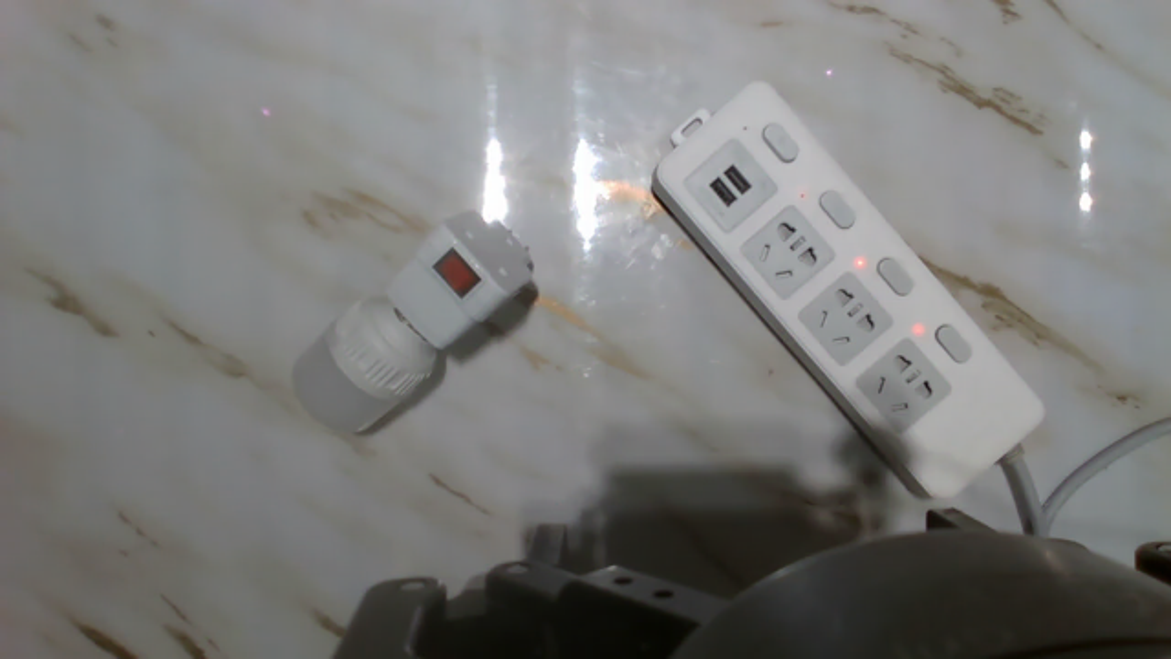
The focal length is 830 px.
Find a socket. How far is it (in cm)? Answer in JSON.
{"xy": [844, 317], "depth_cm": 39.5}
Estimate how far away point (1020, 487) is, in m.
0.42
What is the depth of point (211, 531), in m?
0.43
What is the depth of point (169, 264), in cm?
42.7
